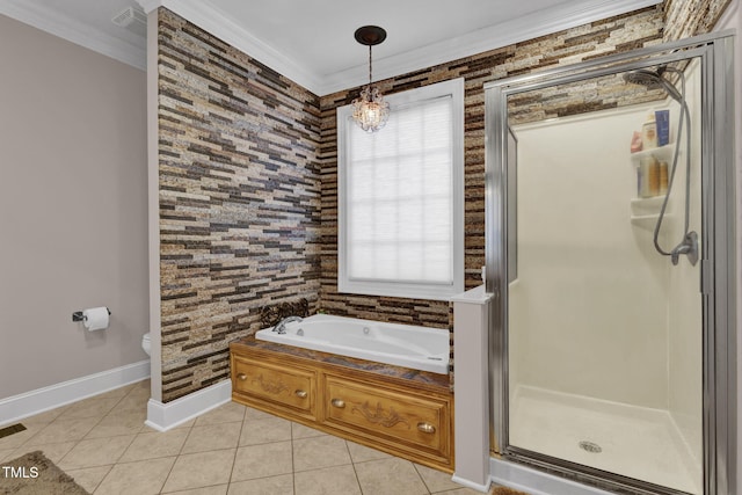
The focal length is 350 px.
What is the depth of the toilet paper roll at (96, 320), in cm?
266.7
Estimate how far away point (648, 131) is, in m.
1.69
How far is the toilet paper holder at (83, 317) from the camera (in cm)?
264.3
